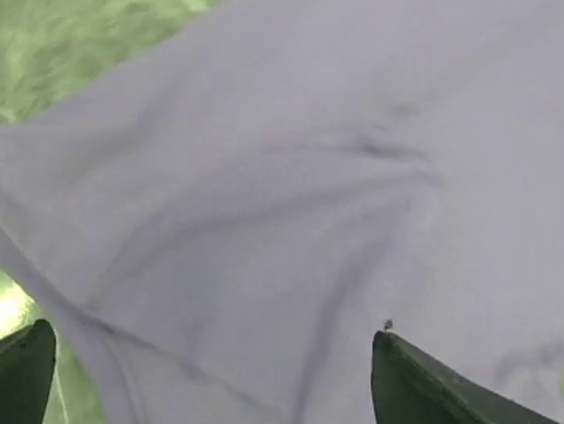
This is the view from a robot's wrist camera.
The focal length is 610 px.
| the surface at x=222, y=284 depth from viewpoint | 36.5cm. |
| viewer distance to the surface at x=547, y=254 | 44.3cm. |
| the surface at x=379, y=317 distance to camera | 39.6cm. |
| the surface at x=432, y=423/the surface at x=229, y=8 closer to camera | The surface at x=432, y=423. |
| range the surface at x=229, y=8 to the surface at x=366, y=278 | 19.0cm. |
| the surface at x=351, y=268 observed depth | 39.2cm. |
